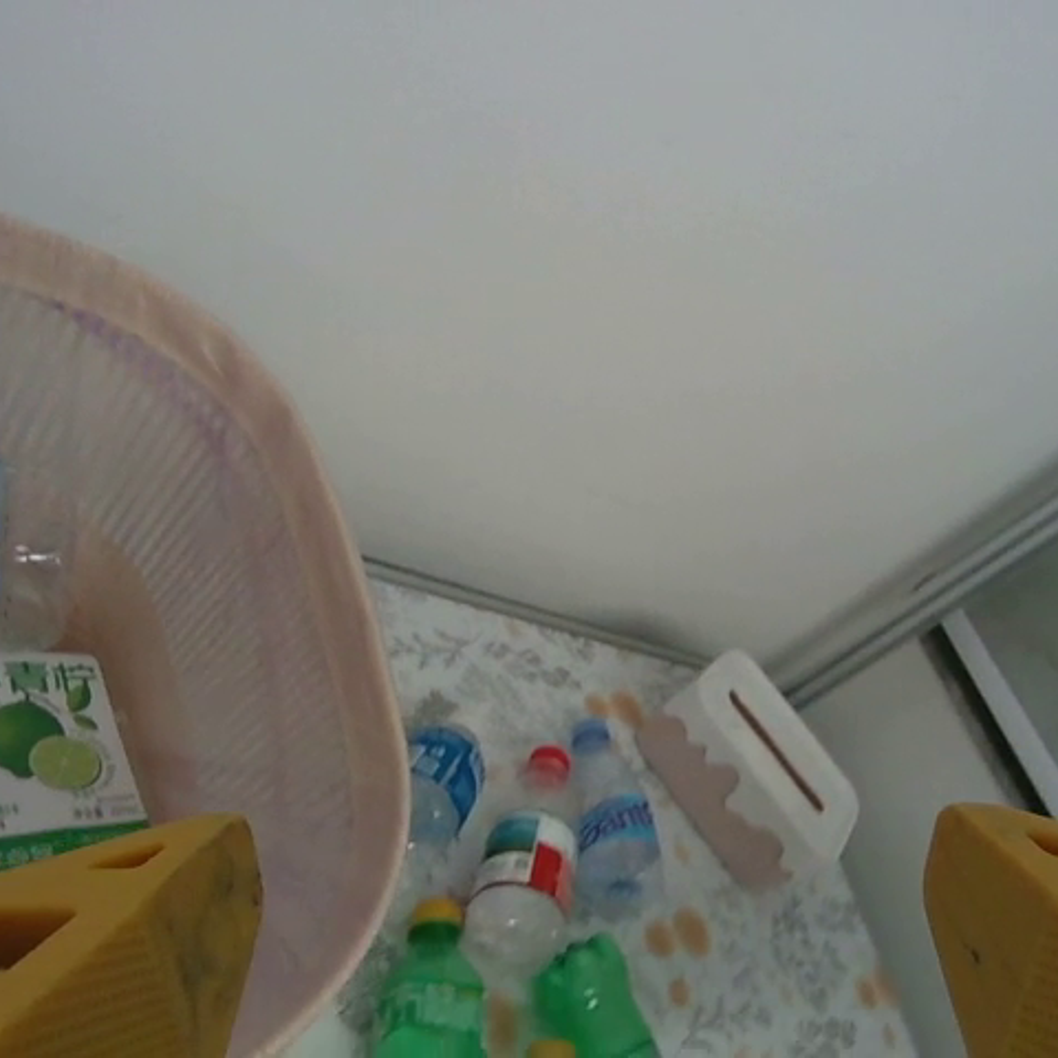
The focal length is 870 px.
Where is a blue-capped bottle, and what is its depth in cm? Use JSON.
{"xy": [620, 858], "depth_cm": 60.3}
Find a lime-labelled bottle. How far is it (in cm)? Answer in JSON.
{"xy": [435, 997], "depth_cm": 46.2}
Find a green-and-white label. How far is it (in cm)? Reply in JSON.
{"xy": [47, 787], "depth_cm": 27.9}
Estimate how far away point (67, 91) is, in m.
0.44
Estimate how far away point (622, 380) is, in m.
0.68
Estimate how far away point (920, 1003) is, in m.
0.91
